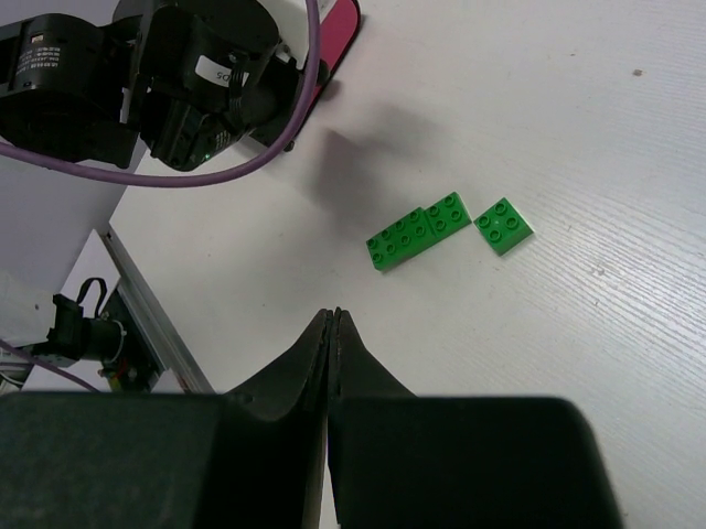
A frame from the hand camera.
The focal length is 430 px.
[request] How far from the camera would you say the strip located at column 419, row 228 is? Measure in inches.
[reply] 15.1in
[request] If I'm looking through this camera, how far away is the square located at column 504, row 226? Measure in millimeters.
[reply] 339mm
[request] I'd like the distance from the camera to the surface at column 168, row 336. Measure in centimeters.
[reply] 61.3cm
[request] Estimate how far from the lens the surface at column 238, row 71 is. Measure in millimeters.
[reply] 256mm
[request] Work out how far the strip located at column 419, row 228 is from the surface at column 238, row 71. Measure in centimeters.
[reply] 19.8cm
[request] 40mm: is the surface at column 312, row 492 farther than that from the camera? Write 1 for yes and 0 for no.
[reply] 1
